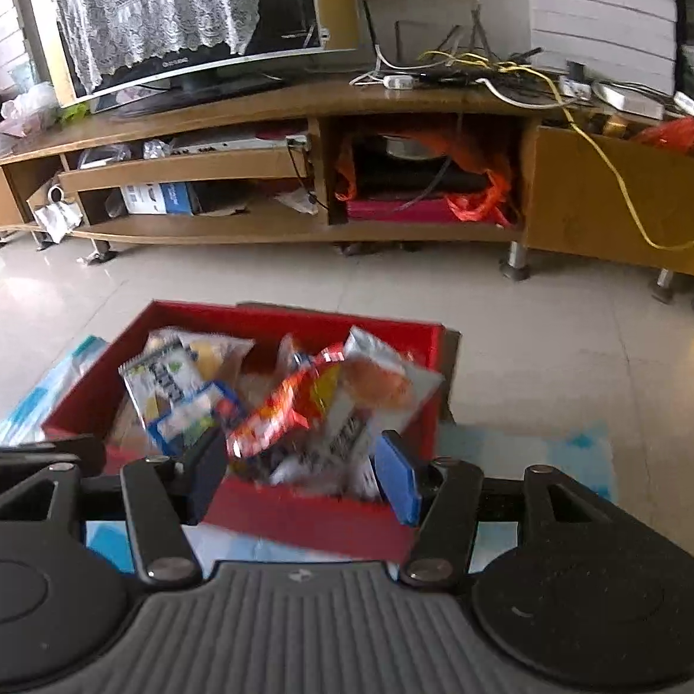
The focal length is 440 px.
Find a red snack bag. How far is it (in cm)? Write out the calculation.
Pixel: (297, 404)
Opposite edges: (246, 458), (340, 364)
Size in pixels = sqrt((340 - 246)^2 + (458 - 364)^2) = 133 px
True size: about 8.7 cm
Distance = focal length * true size / size in pixels = 440 * 8.7 / 133 = 28.8 cm
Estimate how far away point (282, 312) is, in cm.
39.0
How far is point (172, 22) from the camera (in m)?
0.82
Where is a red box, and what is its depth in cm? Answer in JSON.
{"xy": [359, 529], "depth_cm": 23.7}
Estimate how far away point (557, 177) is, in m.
0.62
